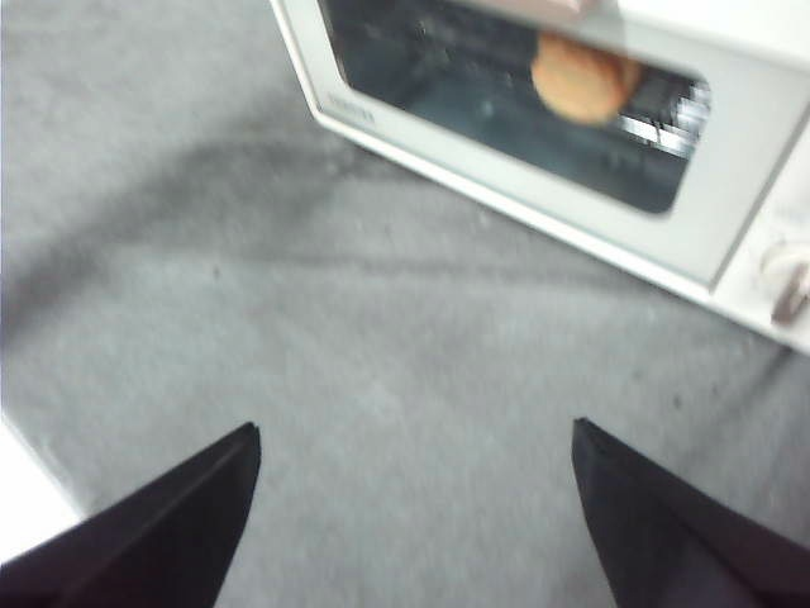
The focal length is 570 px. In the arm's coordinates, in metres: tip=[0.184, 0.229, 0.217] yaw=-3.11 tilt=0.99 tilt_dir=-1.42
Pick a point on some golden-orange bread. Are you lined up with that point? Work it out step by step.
Golden-orange bread: at (584, 82)
Where the gripper would land, going straight down: (488, 587)
Offset right in the image: about 0.068 m
Offset up in the image: about 0.191 m
Image right, in the arm's axes = (cos(yaw), sin(yaw)) = (cos(-3.11), sin(-3.11)) = (-1.000, -0.032)
Image up, in the arm's axes = (-sin(yaw), cos(yaw)) = (0.032, -1.000)
Move = offset right * image right + offset up * image up = 0.068 * (-1.000, -0.032) + 0.191 * (0.032, -1.000) = (-0.062, -0.193) m
Target = tip + move = (0.184, 0.229) + (-0.062, -0.193) = (0.122, 0.036) m
Length of the move = sqrt((-0.062)^2 + (-0.193)^2) = 0.203 m
Lined up (within 0.02 m)? 0.203 >= 0.02, so no
